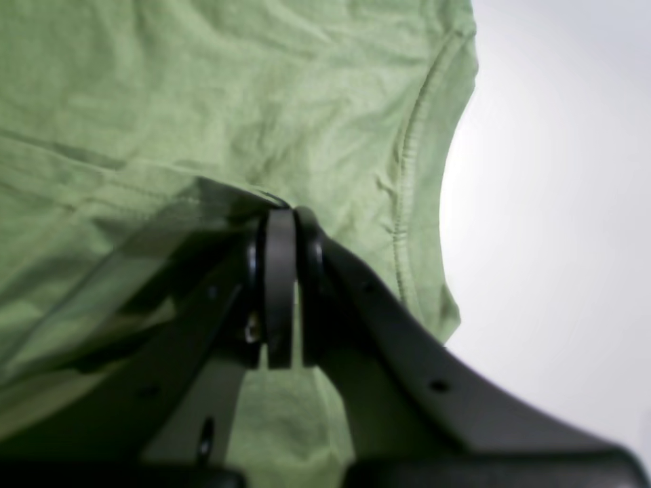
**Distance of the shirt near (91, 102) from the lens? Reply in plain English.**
It's about 13.3 centimeters away.

